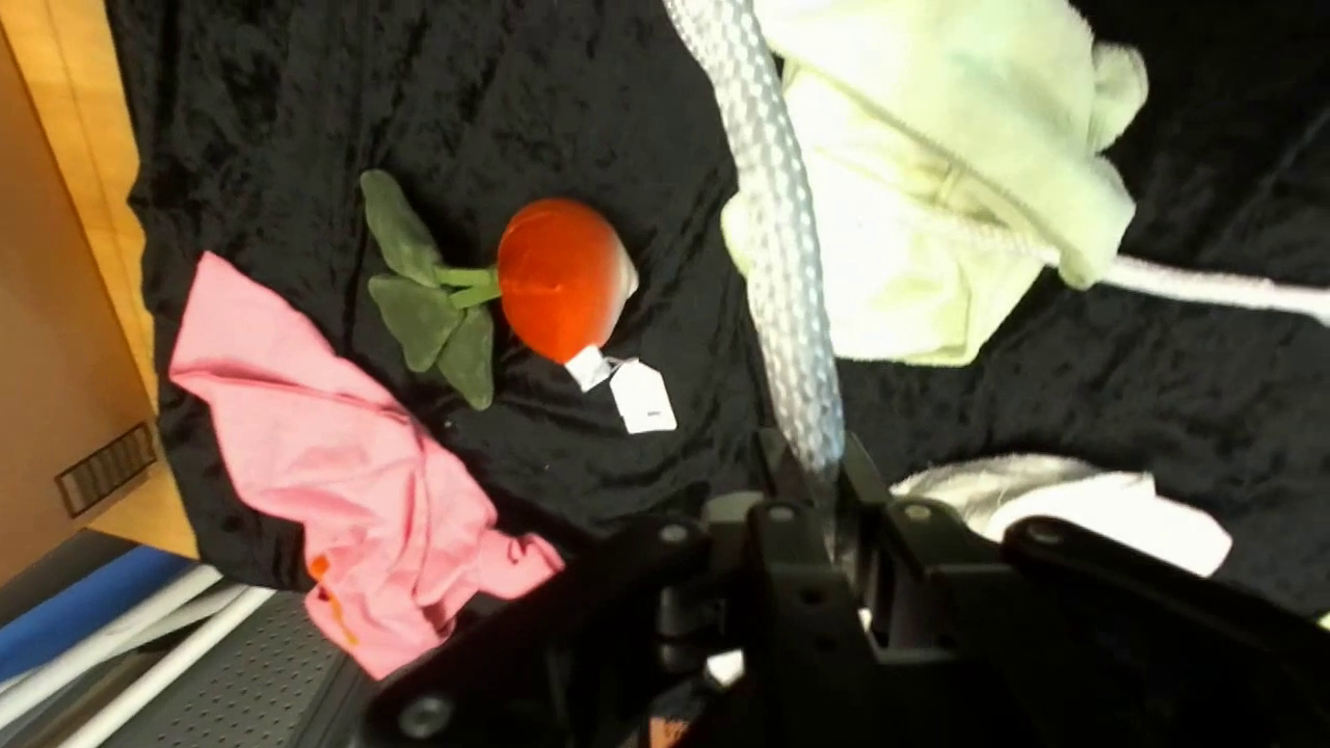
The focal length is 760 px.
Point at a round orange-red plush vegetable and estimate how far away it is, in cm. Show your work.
Position in the image: (565, 266)
Edge pixels: (525, 343), (595, 211)
Span in the image = √((595 − 525)² + (343 − 211)²) = 149 px
Actual span ≈ 7.8 cm
Depth = focal length × actual span ÷ span in the image = 760 × 7.8 ÷ 149 = 39.8 cm
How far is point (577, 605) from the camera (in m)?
0.10
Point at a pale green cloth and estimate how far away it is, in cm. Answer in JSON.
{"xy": [962, 100], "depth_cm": 30.4}
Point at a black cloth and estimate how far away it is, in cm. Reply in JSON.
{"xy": [510, 100], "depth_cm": 41.4}
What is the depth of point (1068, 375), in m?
0.41
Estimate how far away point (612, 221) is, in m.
0.43
